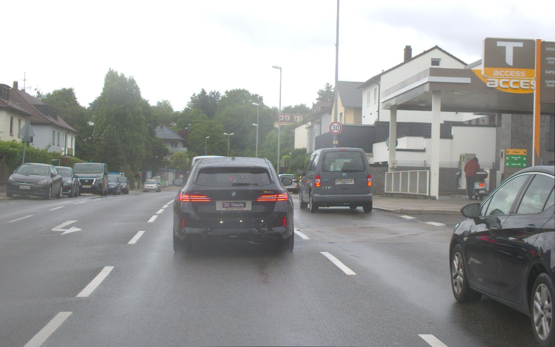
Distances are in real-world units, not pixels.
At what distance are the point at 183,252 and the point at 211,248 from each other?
42cm

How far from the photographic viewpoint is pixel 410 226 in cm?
2166

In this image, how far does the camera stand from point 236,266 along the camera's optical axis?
46.7 ft

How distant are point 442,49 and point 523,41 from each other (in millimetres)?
49704

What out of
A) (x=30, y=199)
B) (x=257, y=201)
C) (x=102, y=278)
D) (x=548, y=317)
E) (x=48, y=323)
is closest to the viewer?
(x=548, y=317)

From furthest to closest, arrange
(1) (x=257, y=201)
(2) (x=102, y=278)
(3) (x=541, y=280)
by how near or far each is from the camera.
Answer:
(1) (x=257, y=201), (2) (x=102, y=278), (3) (x=541, y=280)

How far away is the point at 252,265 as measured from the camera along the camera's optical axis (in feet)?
46.5

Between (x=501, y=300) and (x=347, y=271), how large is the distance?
4.52m

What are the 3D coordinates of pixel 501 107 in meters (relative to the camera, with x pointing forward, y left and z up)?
(49.19, -11.22, 3.10)

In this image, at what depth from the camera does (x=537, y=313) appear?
26.2 feet

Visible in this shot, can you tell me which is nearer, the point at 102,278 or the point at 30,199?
the point at 102,278

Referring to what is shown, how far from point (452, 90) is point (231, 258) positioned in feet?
86.7

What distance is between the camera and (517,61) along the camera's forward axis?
98.8 ft

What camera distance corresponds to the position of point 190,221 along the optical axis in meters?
14.4

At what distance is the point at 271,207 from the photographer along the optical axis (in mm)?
14398

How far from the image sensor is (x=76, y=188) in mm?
47120

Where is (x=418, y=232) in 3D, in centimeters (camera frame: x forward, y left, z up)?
(1976, -284, -123)

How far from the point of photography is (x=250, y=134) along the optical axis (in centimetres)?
1433

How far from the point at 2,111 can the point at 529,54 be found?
57108 millimetres

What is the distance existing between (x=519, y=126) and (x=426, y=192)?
15.8 m

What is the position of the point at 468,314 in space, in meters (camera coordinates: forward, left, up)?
(9.74, -1.90, -1.41)

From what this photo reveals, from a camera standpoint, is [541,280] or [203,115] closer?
[541,280]

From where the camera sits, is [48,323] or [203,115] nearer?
[48,323]
